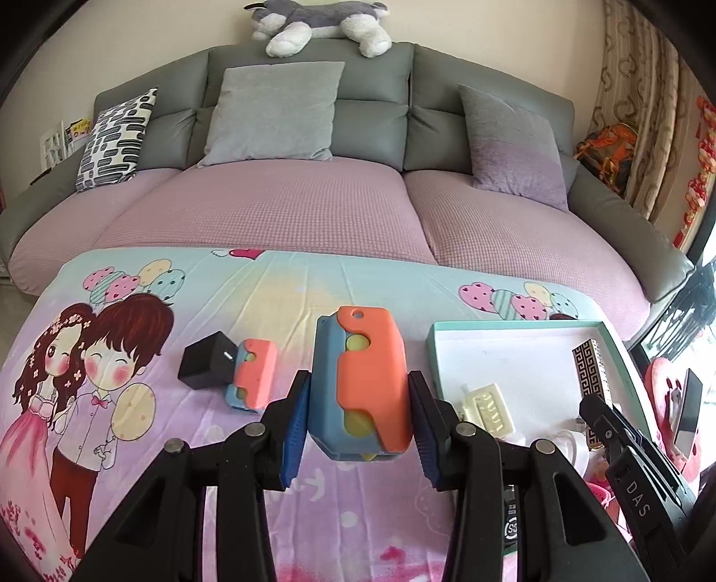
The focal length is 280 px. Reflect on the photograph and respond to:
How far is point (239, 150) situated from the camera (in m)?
0.630

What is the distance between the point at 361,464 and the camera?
7.80 inches

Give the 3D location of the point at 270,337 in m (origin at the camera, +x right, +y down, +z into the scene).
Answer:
(-0.089, 0.030, 0.274)

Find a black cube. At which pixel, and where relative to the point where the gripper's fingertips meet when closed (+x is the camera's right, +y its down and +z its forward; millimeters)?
[205,365], offset (-125, 13, 69)

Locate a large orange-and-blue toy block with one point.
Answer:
(362, 380)

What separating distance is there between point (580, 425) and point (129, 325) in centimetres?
54.1

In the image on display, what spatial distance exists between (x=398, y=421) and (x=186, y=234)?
0.484 m

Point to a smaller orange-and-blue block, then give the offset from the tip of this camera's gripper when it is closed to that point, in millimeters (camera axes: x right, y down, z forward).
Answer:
(253, 373), offset (-92, 23, 96)

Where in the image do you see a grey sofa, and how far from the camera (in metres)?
(313, 215), 0.468 metres

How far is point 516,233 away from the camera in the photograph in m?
0.499

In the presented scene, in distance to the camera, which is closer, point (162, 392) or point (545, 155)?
point (162, 392)

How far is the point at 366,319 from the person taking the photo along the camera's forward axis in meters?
0.123

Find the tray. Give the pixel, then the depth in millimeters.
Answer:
(448, 340), 284 millimeters

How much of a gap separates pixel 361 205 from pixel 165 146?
0.857 meters

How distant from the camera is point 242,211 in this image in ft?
1.513

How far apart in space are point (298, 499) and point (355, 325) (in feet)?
0.515

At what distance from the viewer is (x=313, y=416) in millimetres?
99

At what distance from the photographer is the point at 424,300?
33.1 centimetres

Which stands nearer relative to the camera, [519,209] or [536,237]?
[536,237]

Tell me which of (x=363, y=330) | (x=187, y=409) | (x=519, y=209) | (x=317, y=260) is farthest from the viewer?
(x=519, y=209)

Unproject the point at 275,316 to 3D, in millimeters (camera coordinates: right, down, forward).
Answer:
(-88, 9, 292)

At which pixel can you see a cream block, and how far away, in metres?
[487,407], 0.208 metres

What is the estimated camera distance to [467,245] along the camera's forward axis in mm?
472
